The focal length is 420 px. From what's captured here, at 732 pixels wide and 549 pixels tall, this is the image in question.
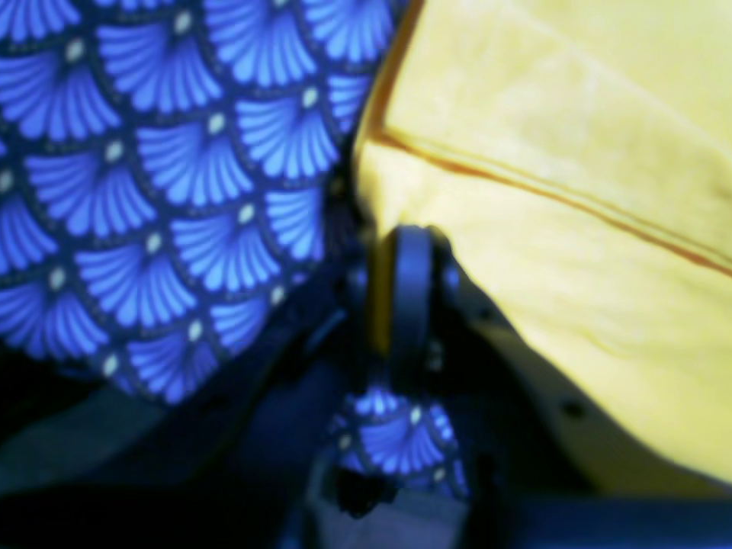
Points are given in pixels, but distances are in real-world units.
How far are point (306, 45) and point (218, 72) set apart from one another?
2.7 cm

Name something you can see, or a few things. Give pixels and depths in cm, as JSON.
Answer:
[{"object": "fabric", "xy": [579, 229], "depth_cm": 13.7}]

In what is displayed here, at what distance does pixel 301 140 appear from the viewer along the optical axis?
0.418 ft

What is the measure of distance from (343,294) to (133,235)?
71 mm

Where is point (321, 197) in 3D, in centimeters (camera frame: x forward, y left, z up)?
(13.1, 1.4, 2.4)

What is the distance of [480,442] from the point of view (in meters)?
0.078

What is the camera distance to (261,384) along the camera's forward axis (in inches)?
2.65

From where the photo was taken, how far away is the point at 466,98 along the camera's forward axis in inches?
4.94

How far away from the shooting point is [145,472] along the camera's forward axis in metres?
0.052

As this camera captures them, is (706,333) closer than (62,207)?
No

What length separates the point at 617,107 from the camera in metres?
0.132

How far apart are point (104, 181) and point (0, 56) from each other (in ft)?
0.128

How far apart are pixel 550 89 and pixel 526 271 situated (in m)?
0.059

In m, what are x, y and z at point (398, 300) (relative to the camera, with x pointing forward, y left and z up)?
(0.097, -0.008, -0.006)

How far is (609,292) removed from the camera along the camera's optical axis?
141 mm

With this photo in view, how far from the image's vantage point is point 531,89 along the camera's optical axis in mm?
128
